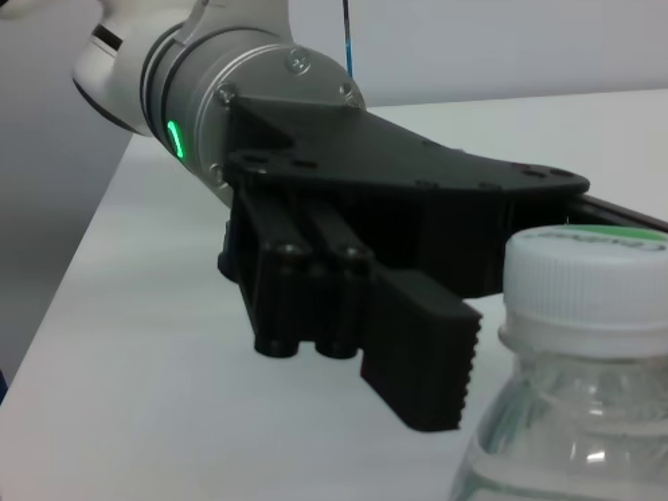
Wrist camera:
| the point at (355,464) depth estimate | 0.379 m |
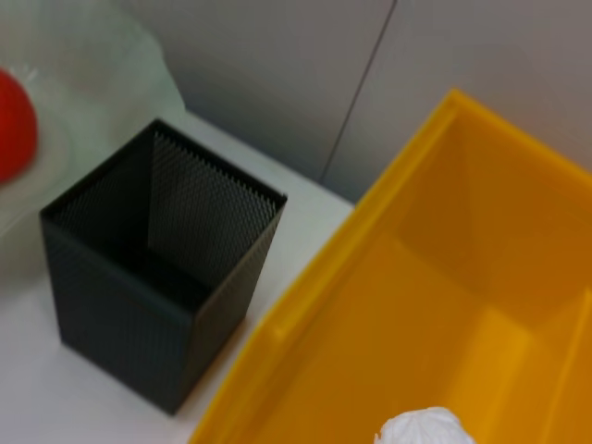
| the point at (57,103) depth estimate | 0.383 m |
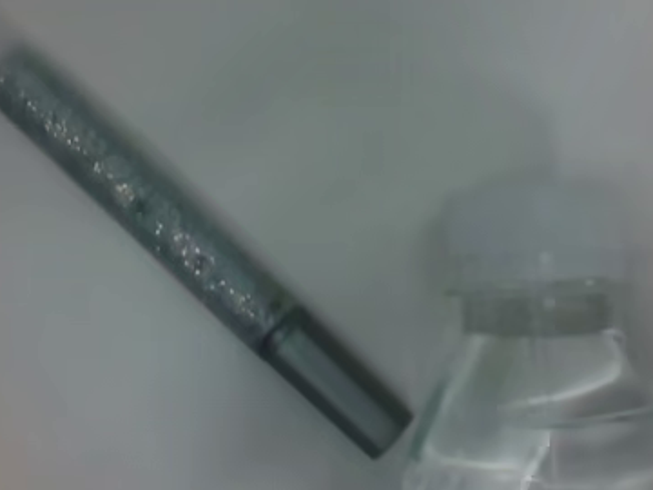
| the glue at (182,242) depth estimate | 0.230 m |
